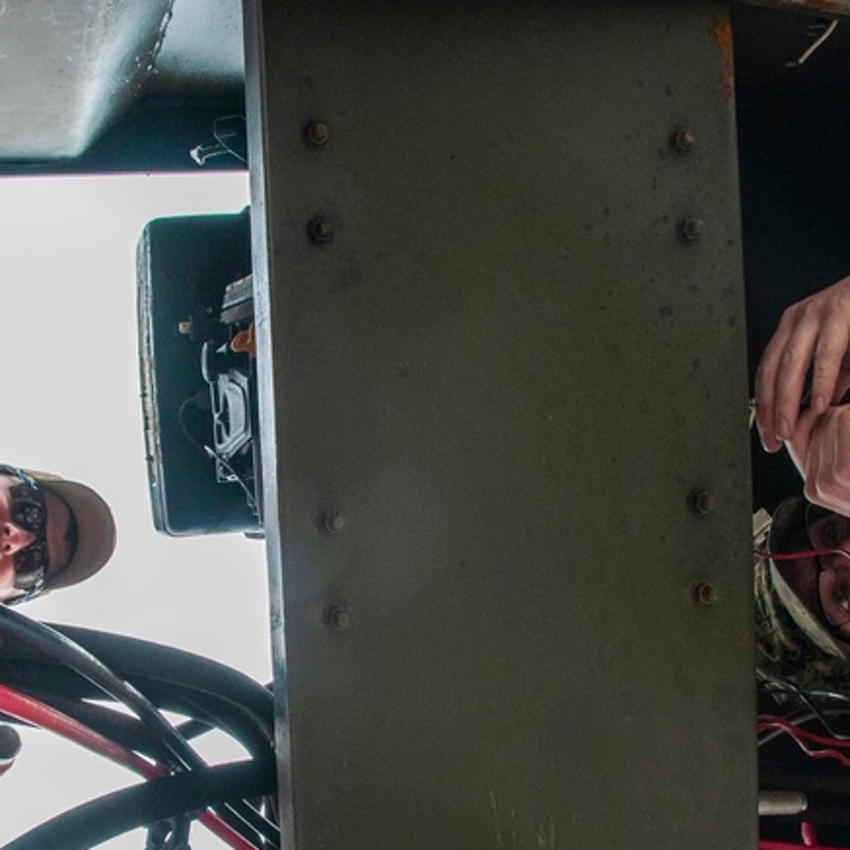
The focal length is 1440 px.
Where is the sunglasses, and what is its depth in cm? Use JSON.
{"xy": [845, 584], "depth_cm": 132.5}
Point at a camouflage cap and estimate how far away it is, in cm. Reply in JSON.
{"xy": [792, 617], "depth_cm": 135.9}
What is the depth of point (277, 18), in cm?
81.4
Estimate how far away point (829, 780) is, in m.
1.209
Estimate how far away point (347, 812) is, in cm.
82.8
